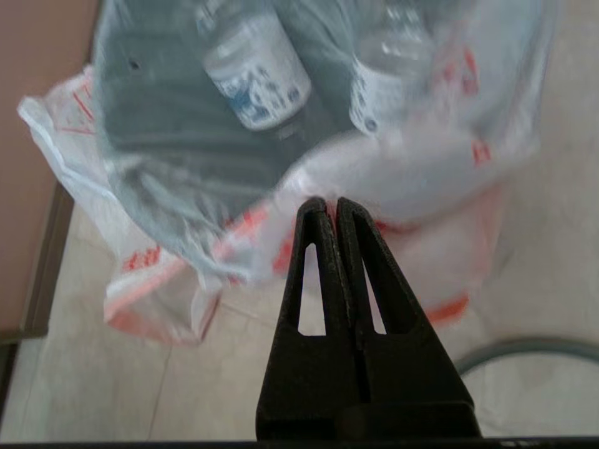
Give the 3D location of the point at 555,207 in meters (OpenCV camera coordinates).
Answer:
(0.228, -0.015, 0.355)

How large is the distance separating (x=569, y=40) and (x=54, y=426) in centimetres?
91.0

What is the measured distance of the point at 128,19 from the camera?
267 mm

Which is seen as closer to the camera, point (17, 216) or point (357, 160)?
point (357, 160)

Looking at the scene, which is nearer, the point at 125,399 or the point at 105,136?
the point at 105,136

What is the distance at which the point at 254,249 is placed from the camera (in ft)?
0.497

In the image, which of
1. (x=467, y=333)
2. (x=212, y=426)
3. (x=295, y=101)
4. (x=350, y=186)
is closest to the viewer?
(x=350, y=186)

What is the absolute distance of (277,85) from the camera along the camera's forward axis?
0.286 metres

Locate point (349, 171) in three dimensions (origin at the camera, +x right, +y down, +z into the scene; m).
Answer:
(0.016, -0.018, 0.134)

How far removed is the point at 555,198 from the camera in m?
0.355

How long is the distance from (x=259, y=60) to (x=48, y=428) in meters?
0.762

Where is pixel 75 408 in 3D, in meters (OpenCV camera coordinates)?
(-0.375, 0.309, 0.669)

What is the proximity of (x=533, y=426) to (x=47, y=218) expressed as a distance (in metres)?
0.754

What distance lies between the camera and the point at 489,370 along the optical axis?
37.4cm

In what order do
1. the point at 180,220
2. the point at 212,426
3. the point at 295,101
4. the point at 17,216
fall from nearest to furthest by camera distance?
the point at 180,220 → the point at 295,101 → the point at 212,426 → the point at 17,216

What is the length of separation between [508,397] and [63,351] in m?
0.692

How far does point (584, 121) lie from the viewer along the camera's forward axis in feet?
1.128

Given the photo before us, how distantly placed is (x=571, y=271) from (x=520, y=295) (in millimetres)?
48

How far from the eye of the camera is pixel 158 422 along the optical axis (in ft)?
1.881

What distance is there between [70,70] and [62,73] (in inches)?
0.57

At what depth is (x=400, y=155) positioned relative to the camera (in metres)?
0.139

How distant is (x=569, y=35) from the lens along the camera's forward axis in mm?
353

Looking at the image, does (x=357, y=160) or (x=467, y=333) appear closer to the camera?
(x=357, y=160)
